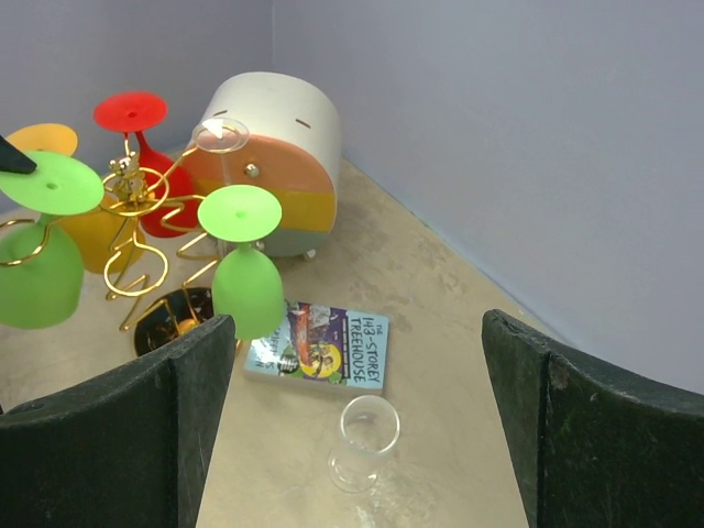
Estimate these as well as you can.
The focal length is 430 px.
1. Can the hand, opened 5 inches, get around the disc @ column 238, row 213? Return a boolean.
True
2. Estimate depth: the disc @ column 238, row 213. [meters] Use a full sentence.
In camera coordinates, the disc @ column 238, row 213 has a depth of 0.401 meters.
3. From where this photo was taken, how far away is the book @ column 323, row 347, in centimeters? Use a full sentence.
Along the camera's viewing axis, the book @ column 323, row 347 is 64.2 centimeters out.
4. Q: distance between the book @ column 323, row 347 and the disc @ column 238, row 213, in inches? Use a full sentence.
The distance separating the book @ column 323, row 347 and the disc @ column 238, row 213 is roughly 11.8 inches.
